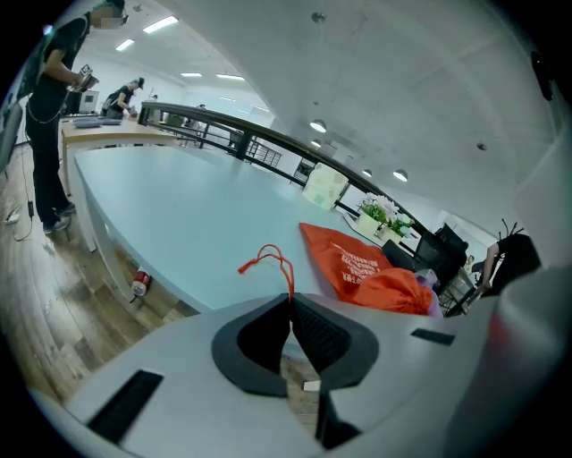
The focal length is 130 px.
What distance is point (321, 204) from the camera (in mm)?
625

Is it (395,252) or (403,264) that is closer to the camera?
(403,264)

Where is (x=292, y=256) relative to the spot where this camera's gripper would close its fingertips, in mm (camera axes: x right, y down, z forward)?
(2, -7, 101)

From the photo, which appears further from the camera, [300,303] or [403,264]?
[403,264]

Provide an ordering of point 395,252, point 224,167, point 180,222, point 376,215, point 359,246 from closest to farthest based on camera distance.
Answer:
point 180,222, point 359,246, point 395,252, point 224,167, point 376,215

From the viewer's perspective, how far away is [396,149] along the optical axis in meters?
3.364

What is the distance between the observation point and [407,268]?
0.886 feet

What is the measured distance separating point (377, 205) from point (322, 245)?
0.470m

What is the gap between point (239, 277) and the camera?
13.5 cm

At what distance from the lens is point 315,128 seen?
11.149 feet

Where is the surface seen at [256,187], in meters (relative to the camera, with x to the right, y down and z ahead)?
(-0.100, -0.133, 0.437)

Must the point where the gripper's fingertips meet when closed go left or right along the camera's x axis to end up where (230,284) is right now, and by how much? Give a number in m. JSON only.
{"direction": "left", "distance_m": 0.064}

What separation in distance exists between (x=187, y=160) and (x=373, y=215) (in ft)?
2.567

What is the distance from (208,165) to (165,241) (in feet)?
1.312

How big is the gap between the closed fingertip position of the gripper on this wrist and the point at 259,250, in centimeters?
9.3

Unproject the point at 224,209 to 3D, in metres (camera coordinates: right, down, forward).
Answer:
(-0.113, -0.032, 0.232)

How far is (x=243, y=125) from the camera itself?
2.511ft

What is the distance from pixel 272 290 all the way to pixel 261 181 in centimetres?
48.7

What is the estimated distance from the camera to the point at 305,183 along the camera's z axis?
88.3cm

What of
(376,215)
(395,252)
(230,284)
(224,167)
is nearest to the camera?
(230,284)

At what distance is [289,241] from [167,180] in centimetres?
28.4

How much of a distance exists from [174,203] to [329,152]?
6.609 meters

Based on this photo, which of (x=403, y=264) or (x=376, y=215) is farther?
(x=376, y=215)

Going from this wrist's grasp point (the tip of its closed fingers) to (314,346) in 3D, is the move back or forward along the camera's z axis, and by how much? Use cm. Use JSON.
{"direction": "back", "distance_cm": 3.7}

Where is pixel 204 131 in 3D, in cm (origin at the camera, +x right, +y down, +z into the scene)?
(-146.4, -169.1, 187.9)

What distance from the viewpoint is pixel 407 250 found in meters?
0.947

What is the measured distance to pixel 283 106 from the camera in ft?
11.455
